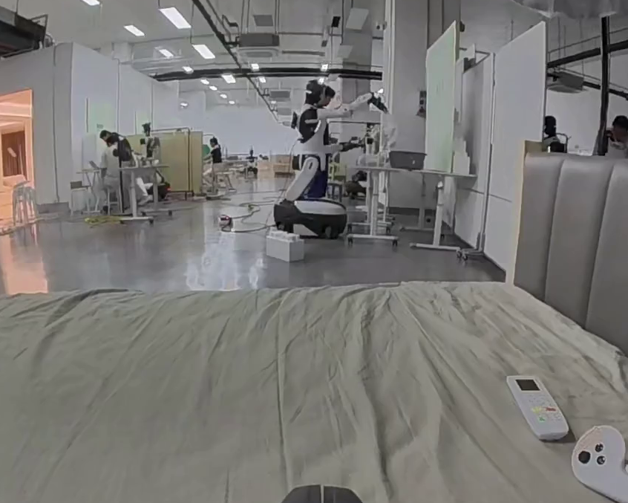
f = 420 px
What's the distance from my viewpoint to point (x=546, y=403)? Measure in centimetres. 47.3 cm
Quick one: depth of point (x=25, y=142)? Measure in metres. 6.069 m
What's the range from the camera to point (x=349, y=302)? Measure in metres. 0.902 m
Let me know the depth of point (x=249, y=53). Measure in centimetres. 711.1 cm
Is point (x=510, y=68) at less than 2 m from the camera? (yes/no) No
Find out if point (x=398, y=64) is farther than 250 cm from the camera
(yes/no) Yes
